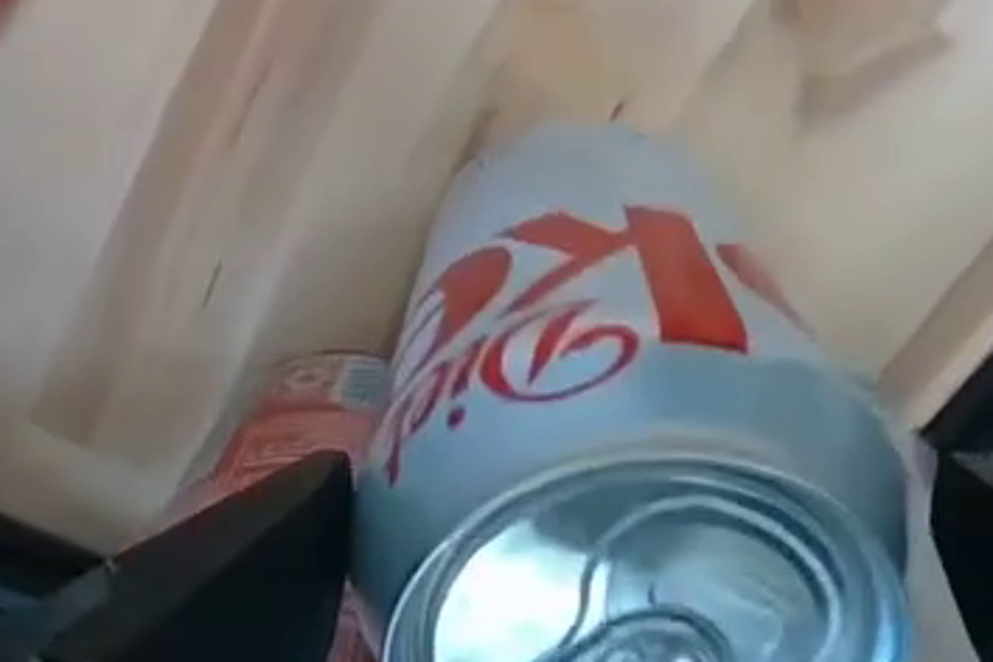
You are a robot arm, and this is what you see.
Input: How far am I from the silver can at column 640, row 517, measured at the fingertips? Give it in millimetres.
Output: 22mm
